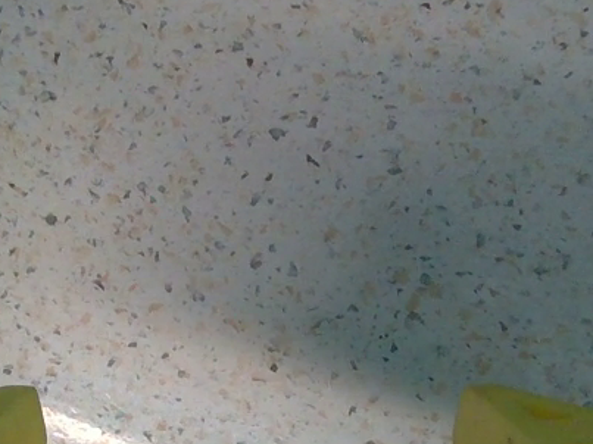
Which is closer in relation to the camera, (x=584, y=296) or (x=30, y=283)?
(x=584, y=296)

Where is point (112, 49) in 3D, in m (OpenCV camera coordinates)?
(-0.053, -0.050, 0.161)

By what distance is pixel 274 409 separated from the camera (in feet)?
0.494

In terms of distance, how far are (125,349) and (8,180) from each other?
6.2 centimetres

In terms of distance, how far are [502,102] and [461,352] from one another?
0.061m

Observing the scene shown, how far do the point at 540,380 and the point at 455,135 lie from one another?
0.061 metres

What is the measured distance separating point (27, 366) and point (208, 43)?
107mm

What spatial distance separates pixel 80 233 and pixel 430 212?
9.6 cm

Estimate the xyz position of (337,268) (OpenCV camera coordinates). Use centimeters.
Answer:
(1.0, 1.2, 14.9)

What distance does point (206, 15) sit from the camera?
0.156m

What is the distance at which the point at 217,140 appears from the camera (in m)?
0.155

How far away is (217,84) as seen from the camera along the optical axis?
15.5 centimetres

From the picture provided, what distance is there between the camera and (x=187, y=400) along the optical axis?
0.154 metres

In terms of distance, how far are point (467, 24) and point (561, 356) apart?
82 mm

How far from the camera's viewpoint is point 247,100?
0.505 ft

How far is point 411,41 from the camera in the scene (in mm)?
147

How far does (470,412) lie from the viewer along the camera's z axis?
9.3 centimetres

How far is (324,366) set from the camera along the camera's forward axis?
0.488 ft

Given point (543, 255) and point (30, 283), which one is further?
point (30, 283)

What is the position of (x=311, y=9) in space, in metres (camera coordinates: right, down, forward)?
(0.004, -0.056, 0.152)
